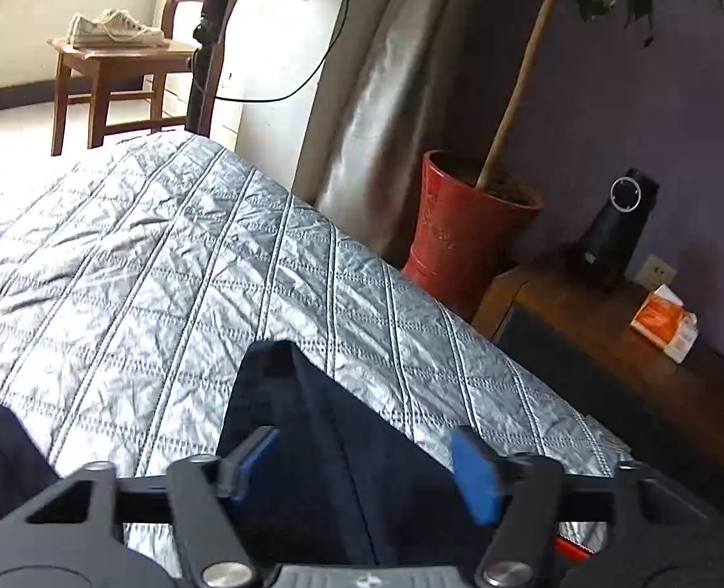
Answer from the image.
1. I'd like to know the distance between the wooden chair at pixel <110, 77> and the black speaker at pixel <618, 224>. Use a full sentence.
The wooden chair at pixel <110, 77> and the black speaker at pixel <618, 224> sit about 46.7 in from each other.
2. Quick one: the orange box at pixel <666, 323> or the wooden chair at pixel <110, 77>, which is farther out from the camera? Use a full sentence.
Of the wooden chair at pixel <110, 77> and the orange box at pixel <666, 323>, the camera is farther from the wooden chair.
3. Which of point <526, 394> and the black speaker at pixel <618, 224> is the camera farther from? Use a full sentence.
Of point <526, 394> and the black speaker at pixel <618, 224>, the camera is farther from the black speaker at pixel <618, 224>.
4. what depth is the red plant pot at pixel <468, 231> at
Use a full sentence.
The depth at the red plant pot at pixel <468, 231> is 35.9 in.
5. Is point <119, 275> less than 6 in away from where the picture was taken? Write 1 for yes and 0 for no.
0
